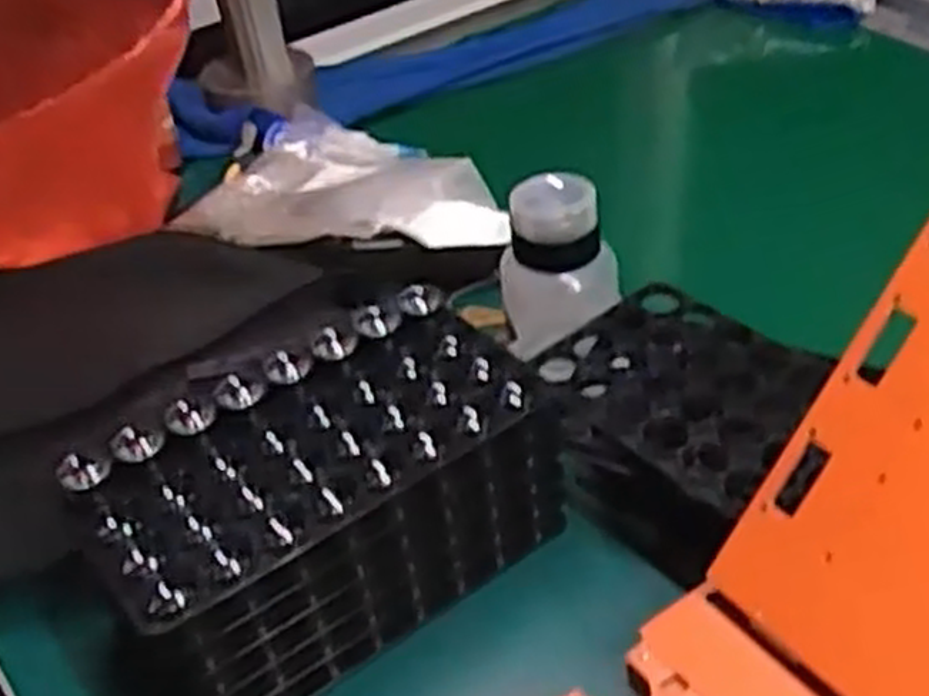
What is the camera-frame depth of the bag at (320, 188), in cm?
75.8
